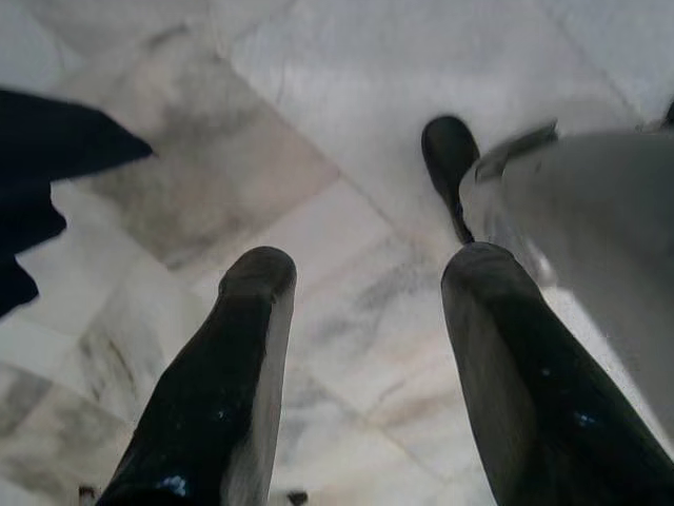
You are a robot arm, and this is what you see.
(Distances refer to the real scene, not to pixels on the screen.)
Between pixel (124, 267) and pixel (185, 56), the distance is 336 mm.
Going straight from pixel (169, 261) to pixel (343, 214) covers 286 mm.
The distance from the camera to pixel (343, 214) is 603 mm.
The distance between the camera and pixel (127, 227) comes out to 644 mm.
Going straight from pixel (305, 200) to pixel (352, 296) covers 161 mm.
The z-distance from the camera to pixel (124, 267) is 669 mm.
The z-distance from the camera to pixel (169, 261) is 655 mm.
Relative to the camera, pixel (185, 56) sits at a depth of 559 mm.
